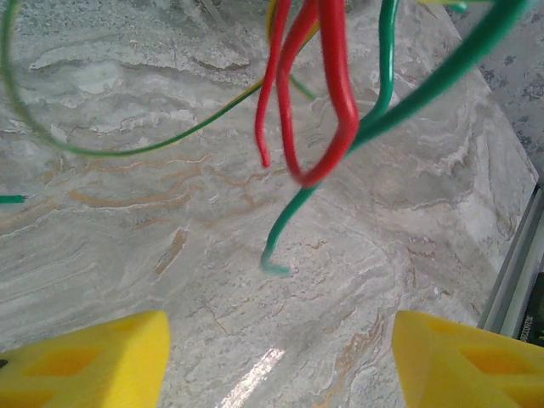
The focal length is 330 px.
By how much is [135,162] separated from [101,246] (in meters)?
0.043

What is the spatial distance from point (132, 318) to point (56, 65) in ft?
0.434

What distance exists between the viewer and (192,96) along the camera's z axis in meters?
0.187

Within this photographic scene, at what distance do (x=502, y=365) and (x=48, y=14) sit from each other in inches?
8.57

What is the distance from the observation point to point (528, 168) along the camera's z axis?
0.432 m

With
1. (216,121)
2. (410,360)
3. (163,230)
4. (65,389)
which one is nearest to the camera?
(65,389)

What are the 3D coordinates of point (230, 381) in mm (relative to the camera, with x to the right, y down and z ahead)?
(-21, 83, 156)

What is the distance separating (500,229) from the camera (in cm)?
34.4

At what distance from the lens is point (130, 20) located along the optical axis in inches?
7.05

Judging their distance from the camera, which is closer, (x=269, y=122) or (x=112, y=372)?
(x=112, y=372)

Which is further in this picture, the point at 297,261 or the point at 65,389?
the point at 297,261

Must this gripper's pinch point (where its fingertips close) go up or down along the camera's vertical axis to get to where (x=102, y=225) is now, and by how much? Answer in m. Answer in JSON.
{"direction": "up", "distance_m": 0.026}

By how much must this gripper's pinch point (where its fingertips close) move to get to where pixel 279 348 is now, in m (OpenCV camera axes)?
(0.000, 0.041, 0.081)

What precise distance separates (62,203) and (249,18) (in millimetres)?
172

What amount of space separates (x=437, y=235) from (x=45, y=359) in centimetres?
28.0

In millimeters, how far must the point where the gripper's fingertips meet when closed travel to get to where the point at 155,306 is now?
79

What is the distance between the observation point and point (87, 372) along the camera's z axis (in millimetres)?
61

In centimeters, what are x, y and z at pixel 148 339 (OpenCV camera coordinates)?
(-3.1, 3.3, 8.1)

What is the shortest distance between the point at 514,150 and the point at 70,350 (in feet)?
1.667

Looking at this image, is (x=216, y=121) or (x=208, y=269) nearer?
(x=208, y=269)

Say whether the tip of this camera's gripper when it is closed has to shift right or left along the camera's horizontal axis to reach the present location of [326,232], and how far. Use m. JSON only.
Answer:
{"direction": "right", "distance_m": 0.031}

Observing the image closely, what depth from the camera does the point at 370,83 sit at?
28.7 cm

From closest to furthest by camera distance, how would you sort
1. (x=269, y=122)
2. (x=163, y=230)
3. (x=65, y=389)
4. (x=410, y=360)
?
(x=65, y=389) < (x=410, y=360) < (x=163, y=230) < (x=269, y=122)

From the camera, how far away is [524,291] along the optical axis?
340 millimetres

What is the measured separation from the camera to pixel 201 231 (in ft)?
0.554

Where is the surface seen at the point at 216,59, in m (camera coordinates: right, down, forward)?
(-0.037, -0.089, 0.204)

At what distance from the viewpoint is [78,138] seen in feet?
0.490
